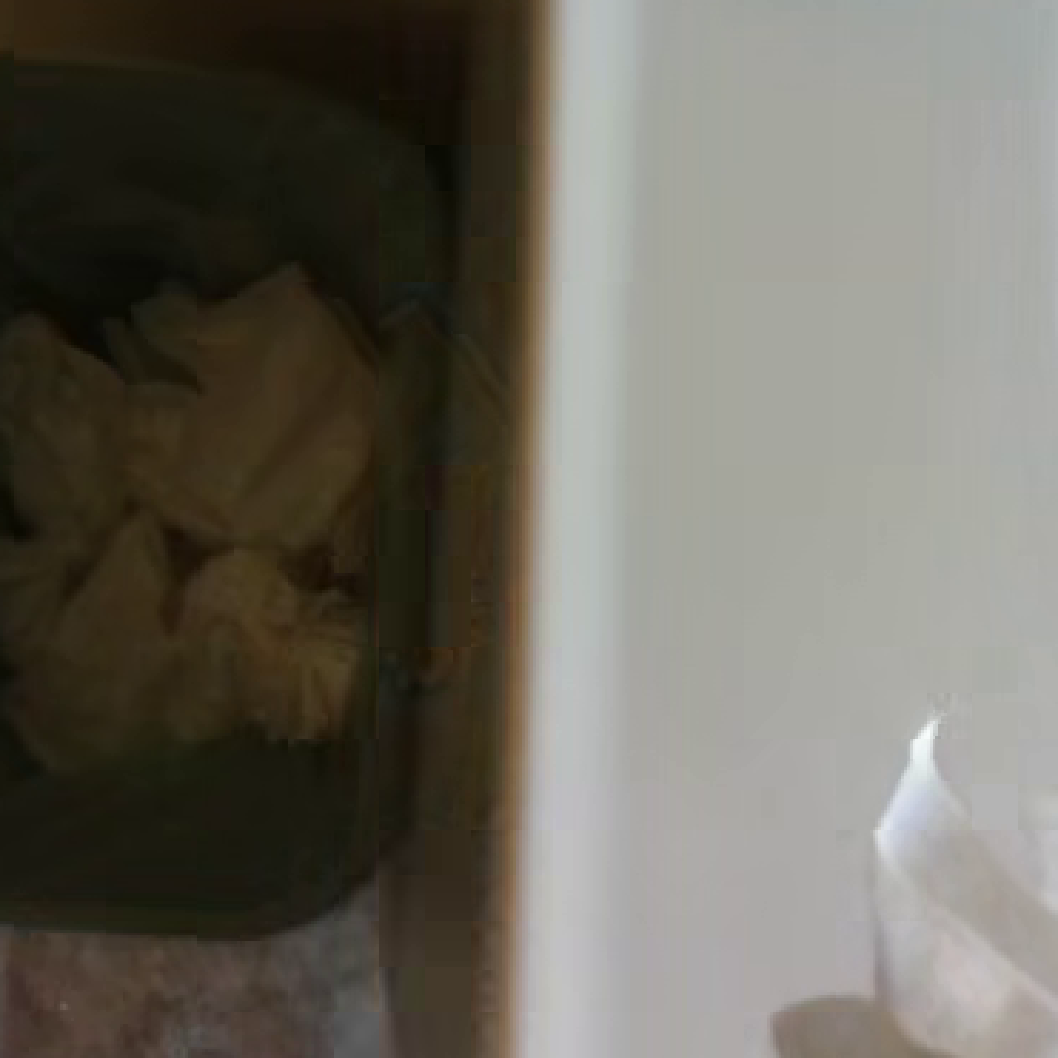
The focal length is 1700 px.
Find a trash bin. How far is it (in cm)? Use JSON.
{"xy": [52, 189], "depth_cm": 81.0}
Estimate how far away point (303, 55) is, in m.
0.891
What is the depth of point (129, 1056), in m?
1.039
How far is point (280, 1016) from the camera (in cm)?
105.1
